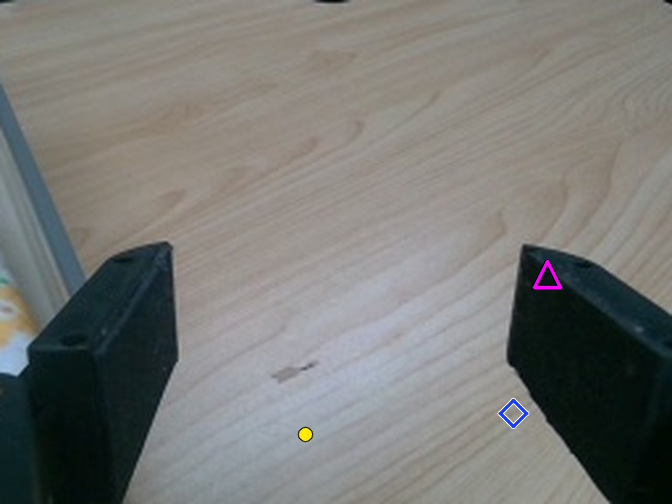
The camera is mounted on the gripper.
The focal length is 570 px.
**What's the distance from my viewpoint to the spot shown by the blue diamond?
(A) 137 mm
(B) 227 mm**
(B)

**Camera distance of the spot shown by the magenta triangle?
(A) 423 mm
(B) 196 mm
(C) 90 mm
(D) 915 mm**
(C)

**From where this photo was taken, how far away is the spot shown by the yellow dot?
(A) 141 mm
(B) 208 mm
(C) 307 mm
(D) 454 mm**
(B)

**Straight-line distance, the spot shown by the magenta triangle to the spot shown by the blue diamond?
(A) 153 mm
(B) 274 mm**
(A)

